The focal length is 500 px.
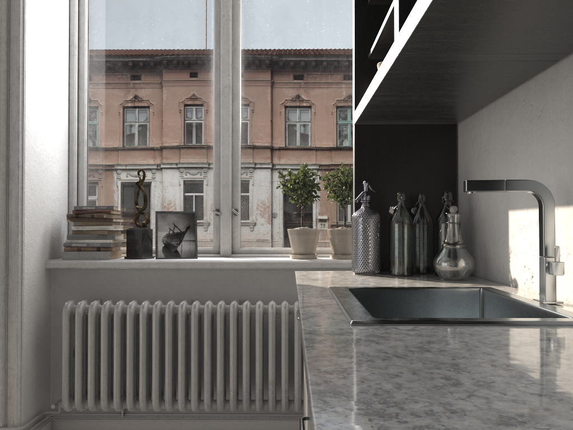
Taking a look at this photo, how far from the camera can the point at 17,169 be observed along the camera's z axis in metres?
2.34

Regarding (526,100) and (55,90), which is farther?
(55,90)

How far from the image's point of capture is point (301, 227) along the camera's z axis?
8.75 ft

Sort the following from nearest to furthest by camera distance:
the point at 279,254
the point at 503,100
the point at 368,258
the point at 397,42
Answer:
the point at 397,42 → the point at 503,100 → the point at 368,258 → the point at 279,254

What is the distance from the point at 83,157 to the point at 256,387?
5.28 feet

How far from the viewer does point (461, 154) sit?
1.92 meters

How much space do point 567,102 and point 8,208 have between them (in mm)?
2303

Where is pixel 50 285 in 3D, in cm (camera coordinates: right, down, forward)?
(-124, 35, 260)

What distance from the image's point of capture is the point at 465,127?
188 cm

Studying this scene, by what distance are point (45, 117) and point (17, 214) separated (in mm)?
544

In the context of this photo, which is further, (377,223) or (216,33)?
(216,33)

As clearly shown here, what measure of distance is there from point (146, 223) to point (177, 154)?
45cm

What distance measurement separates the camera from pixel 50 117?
2.61m

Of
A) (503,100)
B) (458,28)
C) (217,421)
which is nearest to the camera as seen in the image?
(458,28)

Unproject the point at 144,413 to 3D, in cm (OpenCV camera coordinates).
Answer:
(-73, 100, 257)

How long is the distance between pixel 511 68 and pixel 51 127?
2.27 meters

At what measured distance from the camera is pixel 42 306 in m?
2.52

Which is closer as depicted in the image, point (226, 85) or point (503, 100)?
point (503, 100)

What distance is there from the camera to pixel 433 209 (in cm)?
195

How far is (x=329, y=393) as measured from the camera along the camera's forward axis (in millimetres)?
532

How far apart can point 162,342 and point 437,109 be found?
5.68ft

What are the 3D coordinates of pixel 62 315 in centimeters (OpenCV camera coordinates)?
(-110, 47, 244)

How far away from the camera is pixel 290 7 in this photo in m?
2.86
